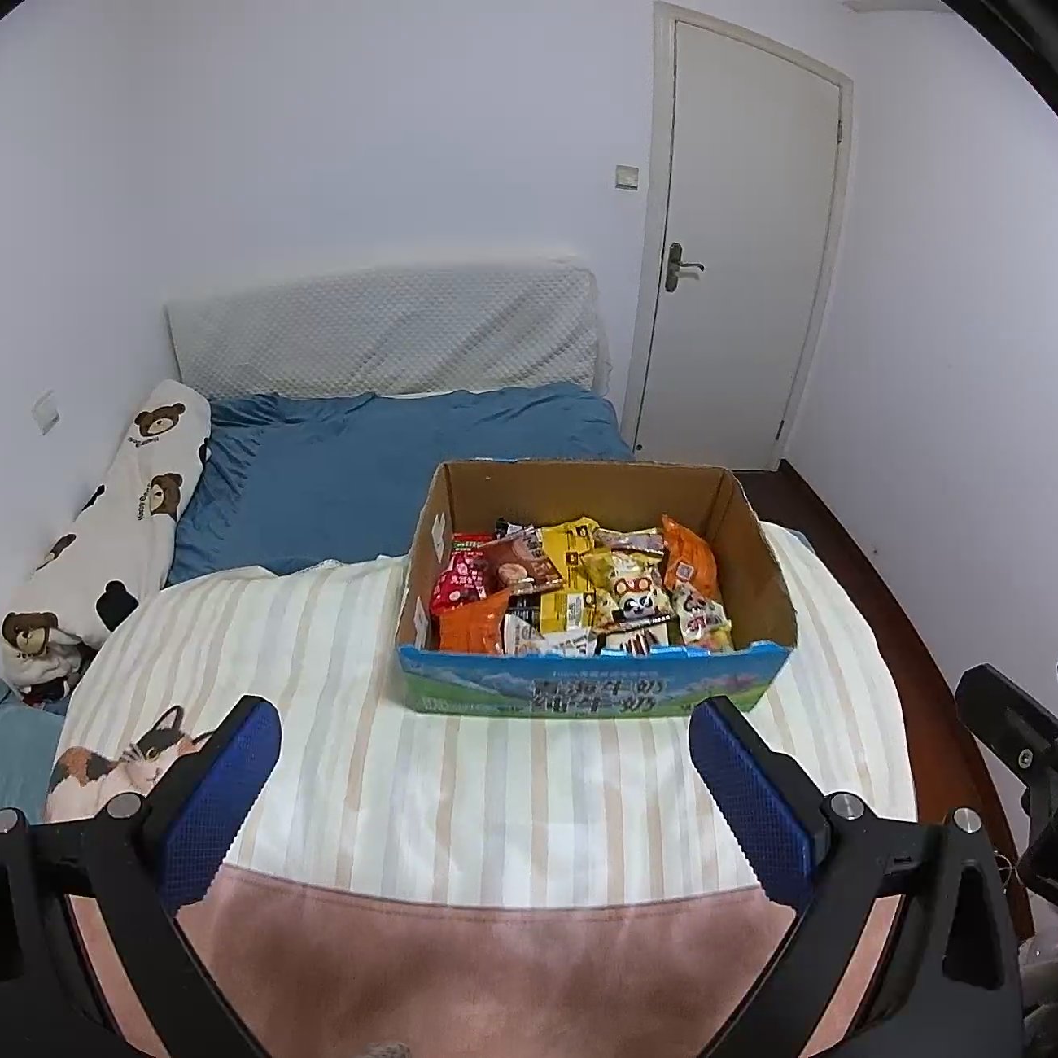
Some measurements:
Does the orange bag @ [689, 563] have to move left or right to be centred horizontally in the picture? left
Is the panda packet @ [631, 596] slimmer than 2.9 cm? no
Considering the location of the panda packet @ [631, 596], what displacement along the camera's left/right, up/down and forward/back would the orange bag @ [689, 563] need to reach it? left: 8.1 cm, down: 3.0 cm, back: 4.6 cm
